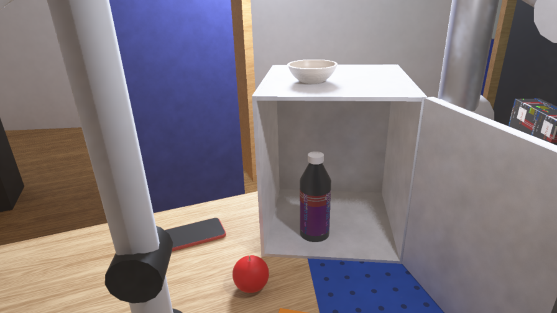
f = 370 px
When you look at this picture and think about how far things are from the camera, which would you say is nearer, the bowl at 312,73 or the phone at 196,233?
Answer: The bowl.
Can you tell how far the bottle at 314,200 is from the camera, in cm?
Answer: 70.4 centimeters.
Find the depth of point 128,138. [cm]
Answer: 39.4 centimeters.
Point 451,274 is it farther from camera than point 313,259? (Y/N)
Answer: N.
